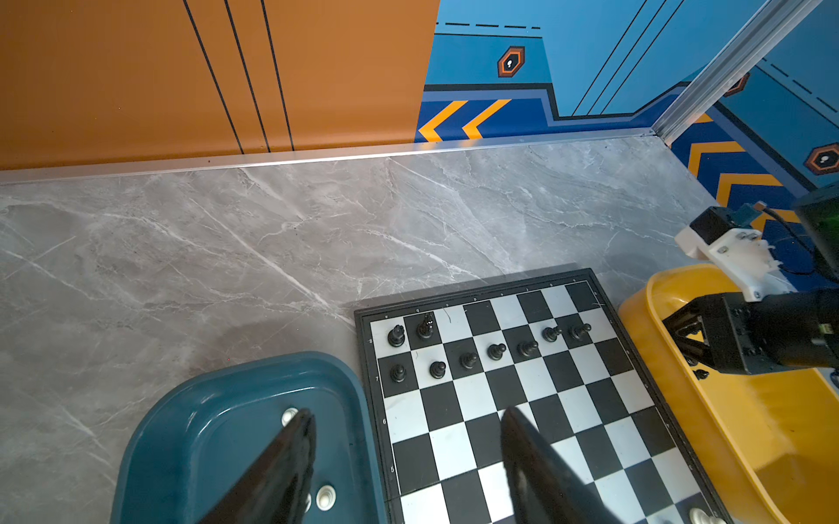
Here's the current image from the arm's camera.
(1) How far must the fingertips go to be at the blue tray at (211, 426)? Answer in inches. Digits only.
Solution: 10
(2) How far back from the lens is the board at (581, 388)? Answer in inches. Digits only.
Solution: 12
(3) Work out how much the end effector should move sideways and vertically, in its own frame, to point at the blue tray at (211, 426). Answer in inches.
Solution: left 7, down 6
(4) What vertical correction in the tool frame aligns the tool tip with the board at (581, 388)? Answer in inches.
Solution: down 7
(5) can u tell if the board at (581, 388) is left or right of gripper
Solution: right
